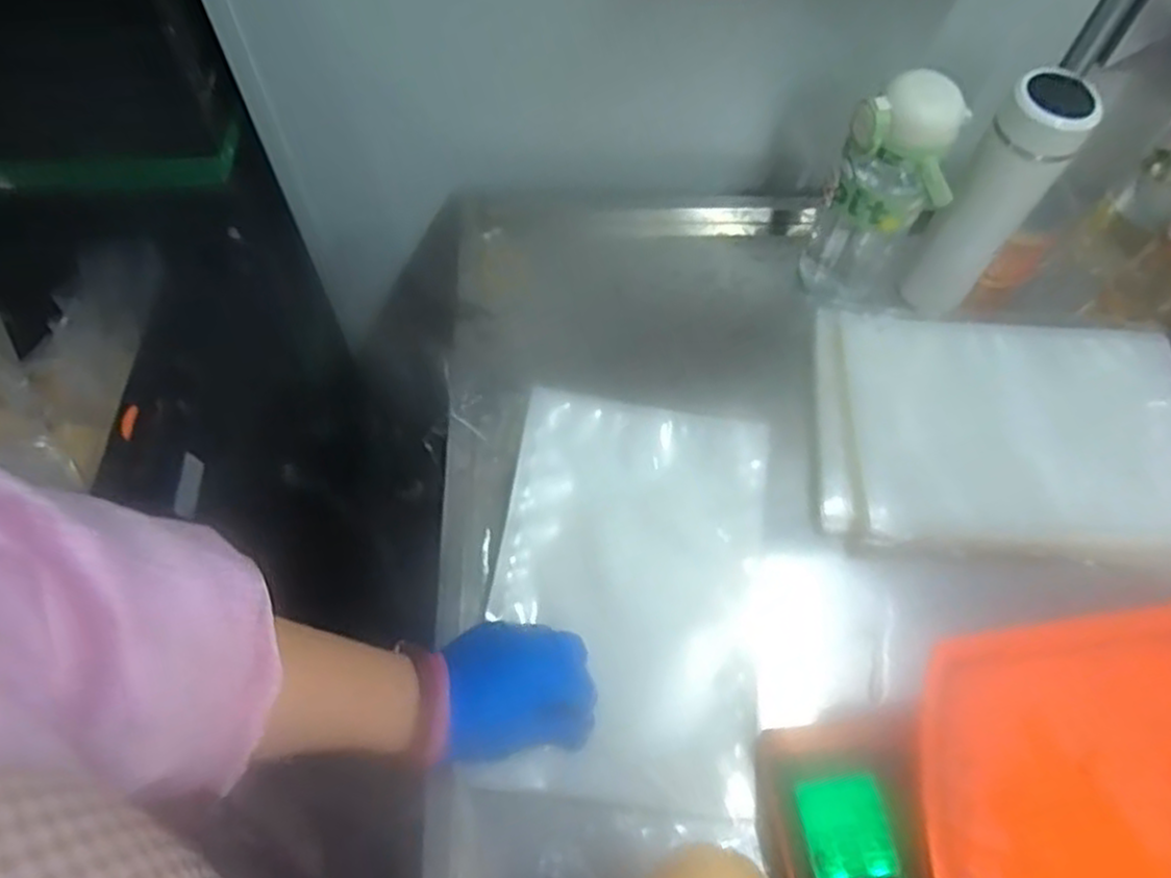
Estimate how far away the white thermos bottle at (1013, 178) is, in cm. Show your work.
Endpoints: (1078, 75), (910, 311)
Physical span ~ 24.2 cm
Span in the image = sqrt((1078 - 910)**2 + (311 - 75)**2) = 290 px
Focal length ~ 790 px
Distance = focal length * physical span / span in the image = 790 * 24.2 / 290 = 65.9 cm
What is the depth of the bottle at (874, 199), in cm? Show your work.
Endpoints: (934, 71), (849, 302)
Physical span ~ 21.2 cm
Span in the image = sqrt((934 - 849)**2 + (302 - 71)**2) = 246 px
Distance = focal length * physical span / span in the image = 790 * 21.2 / 246 = 68.1 cm
